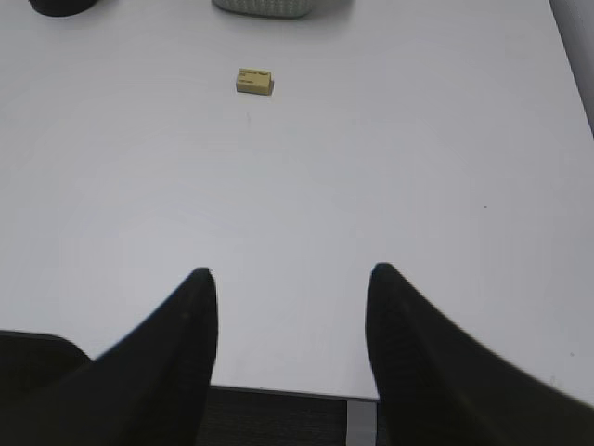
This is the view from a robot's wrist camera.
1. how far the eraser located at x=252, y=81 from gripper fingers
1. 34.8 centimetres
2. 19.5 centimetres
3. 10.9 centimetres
1
